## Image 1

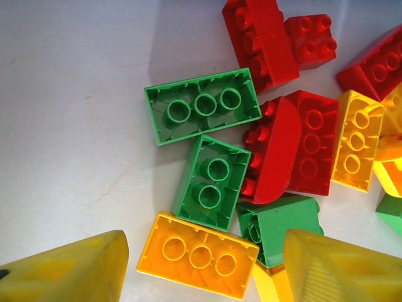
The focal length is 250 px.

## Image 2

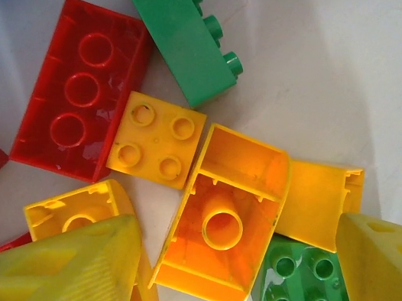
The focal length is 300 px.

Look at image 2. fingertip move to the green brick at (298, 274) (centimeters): right by 2 / down by 4 / forward by 1
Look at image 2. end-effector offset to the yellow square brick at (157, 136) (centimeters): left by 3 / up by 2 / forward by 3
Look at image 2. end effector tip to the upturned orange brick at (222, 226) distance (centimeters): 1
